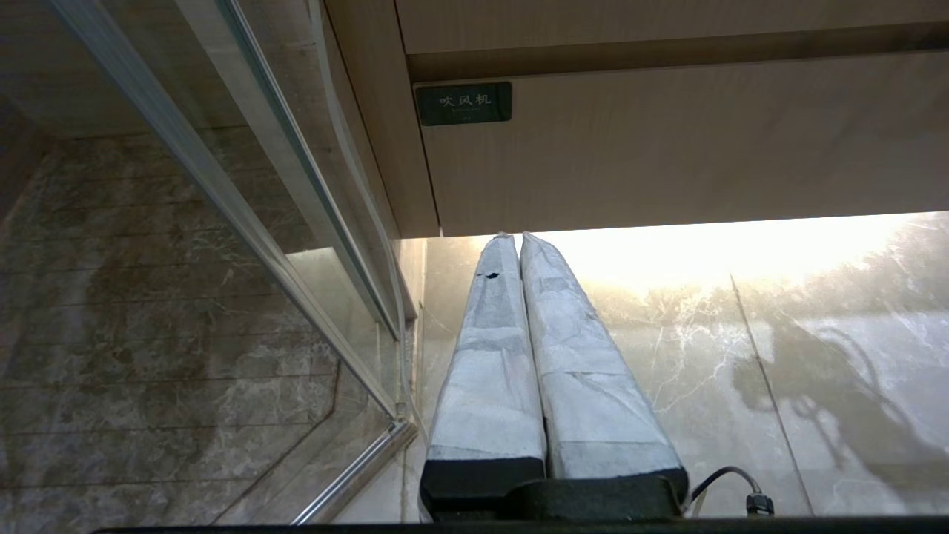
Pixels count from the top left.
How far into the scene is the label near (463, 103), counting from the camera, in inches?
Approximately 19.7 in.

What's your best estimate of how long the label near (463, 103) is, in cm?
It's 9.8 cm long.

